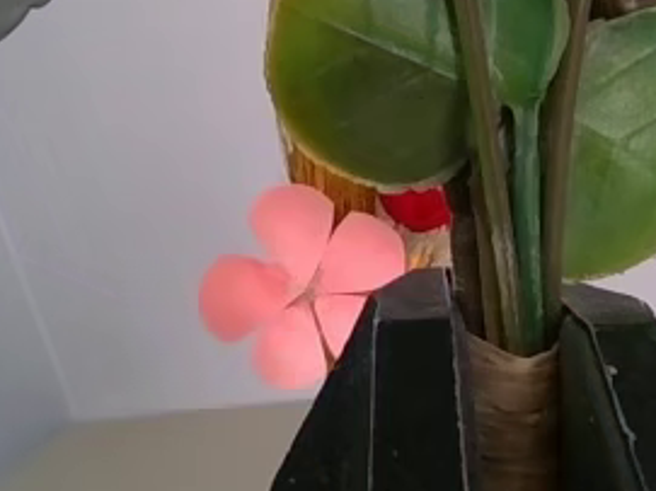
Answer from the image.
1. Hey, which is nearer the camera, the spot at pixel (311, 35) or the spot at pixel (35, 313)?
spot at pixel (311, 35)
2. Hey, which is nearer the camera, the spot at pixel (337, 73) or the spot at pixel (81, 417)?
spot at pixel (337, 73)
3. Range to the spot at pixel (652, 153), in cm? Just the number.
8.7
4. Between the spot at pixel (390, 390) and the spot at pixel (81, 417), what's the distance, in cm? Just the number.
85.7
